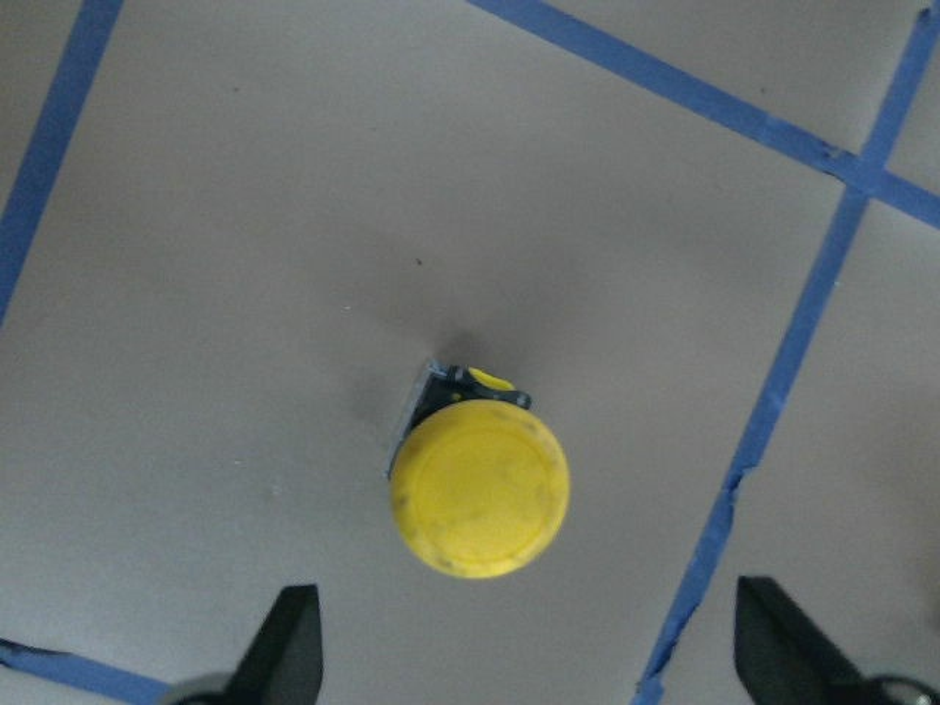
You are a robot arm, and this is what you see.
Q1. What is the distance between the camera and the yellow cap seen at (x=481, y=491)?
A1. approximately 15.0 centimeters

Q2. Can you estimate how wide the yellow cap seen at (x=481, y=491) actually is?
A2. approximately 4.0 centimeters

